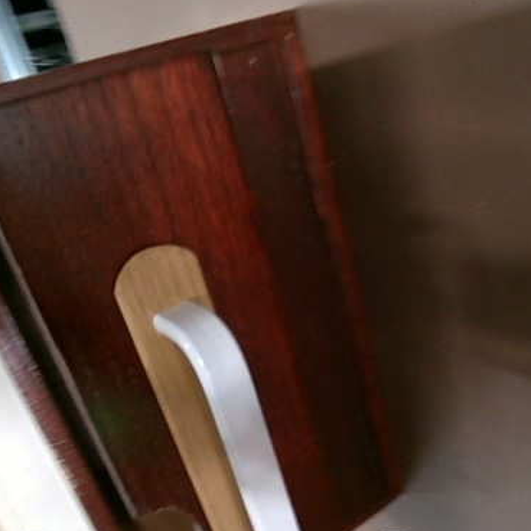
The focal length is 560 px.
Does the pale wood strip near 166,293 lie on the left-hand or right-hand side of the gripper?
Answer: Left
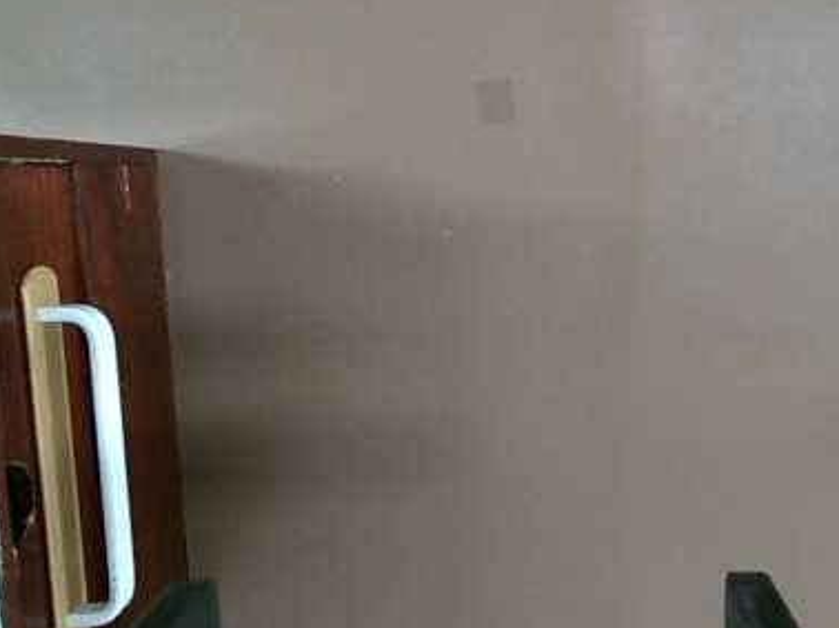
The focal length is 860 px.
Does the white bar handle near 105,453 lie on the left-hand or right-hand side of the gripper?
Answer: Left
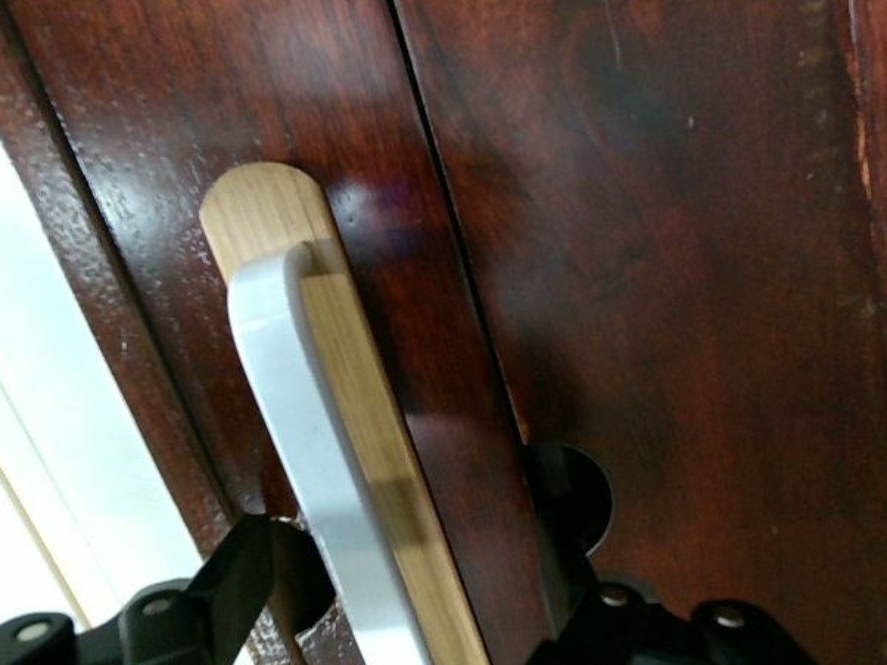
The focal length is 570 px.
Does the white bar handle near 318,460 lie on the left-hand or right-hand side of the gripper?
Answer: Left
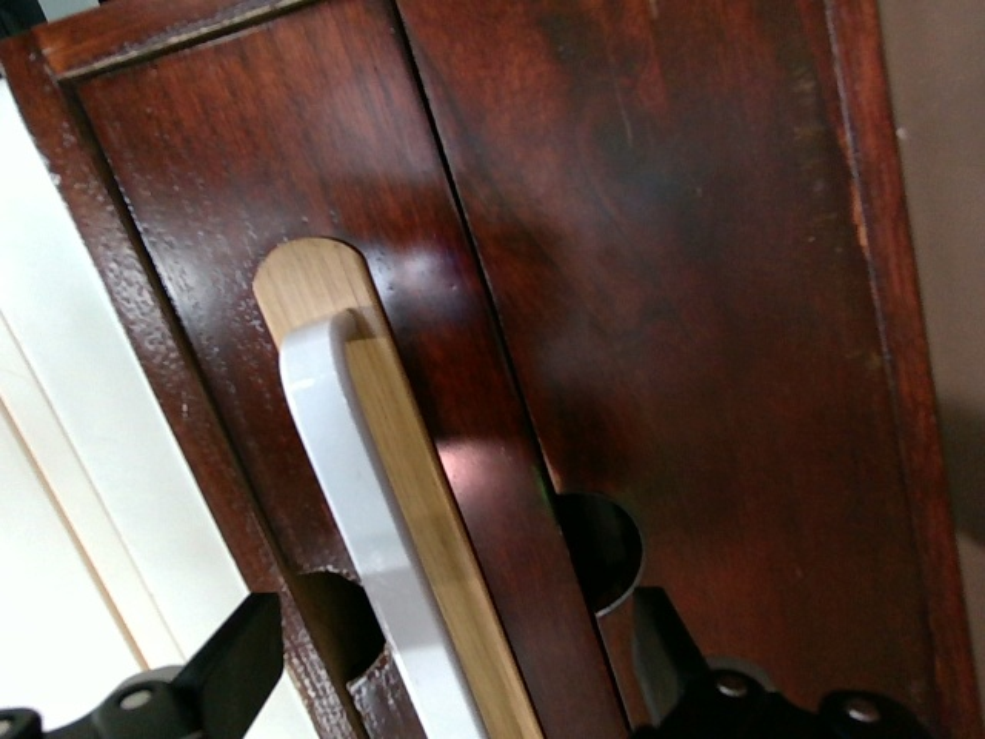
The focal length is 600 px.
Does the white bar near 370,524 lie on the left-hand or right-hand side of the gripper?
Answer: Left
